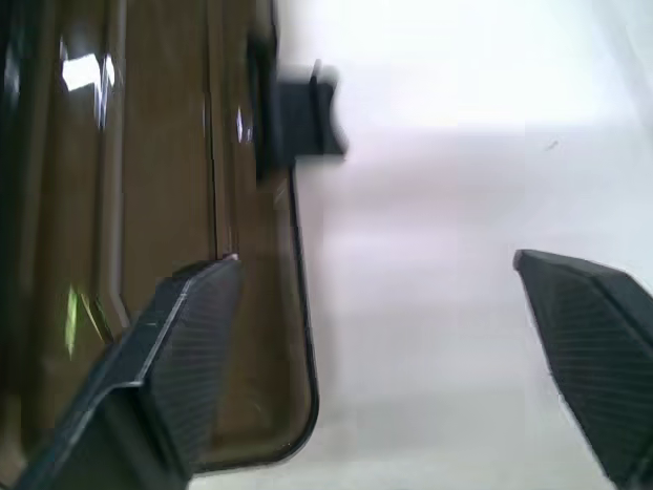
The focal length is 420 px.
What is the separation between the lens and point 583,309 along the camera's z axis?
0.077 meters

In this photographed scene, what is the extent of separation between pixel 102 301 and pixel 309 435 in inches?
2.85

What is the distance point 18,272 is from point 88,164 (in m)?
0.039

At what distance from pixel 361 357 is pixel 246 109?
3.74 inches

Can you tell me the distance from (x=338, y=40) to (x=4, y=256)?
0.145 meters

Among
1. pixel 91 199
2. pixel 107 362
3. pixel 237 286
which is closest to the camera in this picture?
pixel 107 362

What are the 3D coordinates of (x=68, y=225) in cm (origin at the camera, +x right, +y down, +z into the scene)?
(-7.9, -0.6, 12.5)

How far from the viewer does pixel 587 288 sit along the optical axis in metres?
0.076

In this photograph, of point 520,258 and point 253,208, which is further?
point 253,208

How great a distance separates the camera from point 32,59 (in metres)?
0.136

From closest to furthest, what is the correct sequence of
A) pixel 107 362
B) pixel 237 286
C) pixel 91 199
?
pixel 107 362 → pixel 237 286 → pixel 91 199

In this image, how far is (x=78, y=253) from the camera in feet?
0.404

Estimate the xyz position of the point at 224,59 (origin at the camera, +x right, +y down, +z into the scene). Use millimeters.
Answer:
(-38, -70, 153)

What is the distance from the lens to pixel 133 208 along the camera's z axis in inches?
5.10

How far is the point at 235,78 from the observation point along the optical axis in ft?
0.497

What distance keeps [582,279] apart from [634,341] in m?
0.016

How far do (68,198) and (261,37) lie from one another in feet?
0.301

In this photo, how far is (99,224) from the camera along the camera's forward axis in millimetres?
126

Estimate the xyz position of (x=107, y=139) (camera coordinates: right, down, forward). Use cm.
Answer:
(-7.3, -3.5, 13.5)

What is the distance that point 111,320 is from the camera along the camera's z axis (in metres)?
0.119

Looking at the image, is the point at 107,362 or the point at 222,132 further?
the point at 222,132

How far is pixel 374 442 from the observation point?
125 mm

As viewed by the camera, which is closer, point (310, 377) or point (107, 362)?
point (107, 362)
